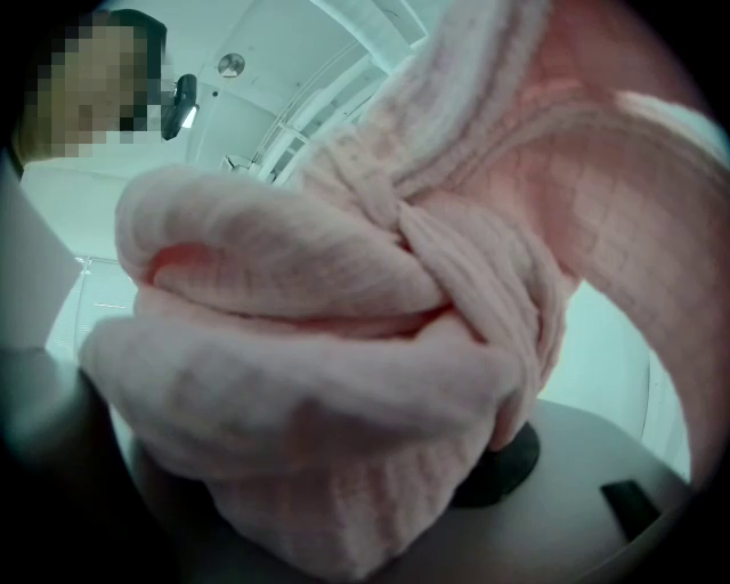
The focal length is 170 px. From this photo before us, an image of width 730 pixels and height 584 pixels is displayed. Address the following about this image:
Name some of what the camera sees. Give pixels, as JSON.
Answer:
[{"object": "pink garment", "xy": [342, 343]}]

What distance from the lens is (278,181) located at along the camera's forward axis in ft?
4.563
